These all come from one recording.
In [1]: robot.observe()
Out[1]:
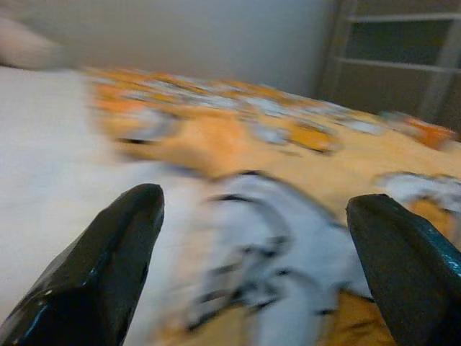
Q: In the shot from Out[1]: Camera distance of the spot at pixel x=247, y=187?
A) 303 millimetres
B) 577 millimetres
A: A) 303 millimetres
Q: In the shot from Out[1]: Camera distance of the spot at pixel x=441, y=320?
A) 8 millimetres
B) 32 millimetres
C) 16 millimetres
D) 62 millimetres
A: D) 62 millimetres
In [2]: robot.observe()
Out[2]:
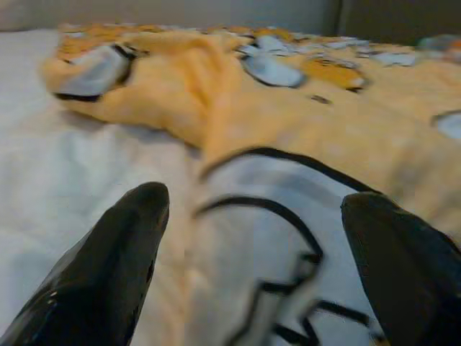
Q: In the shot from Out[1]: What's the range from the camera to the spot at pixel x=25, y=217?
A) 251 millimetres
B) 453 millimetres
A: A) 251 millimetres
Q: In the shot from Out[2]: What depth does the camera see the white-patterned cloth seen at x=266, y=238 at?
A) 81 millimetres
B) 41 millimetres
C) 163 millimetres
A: C) 163 millimetres
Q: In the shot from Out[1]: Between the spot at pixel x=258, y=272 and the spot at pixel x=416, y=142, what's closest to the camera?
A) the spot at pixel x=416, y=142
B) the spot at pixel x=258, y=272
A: B) the spot at pixel x=258, y=272
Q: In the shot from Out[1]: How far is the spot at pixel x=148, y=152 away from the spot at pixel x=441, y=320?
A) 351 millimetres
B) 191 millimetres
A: A) 351 millimetres
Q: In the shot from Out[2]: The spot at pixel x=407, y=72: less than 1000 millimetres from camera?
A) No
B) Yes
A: B) Yes
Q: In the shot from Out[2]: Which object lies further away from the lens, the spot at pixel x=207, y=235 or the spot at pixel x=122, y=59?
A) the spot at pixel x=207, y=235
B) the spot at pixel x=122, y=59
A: B) the spot at pixel x=122, y=59
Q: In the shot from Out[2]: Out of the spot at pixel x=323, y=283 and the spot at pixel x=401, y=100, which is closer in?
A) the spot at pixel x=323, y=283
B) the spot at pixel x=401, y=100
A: A) the spot at pixel x=323, y=283
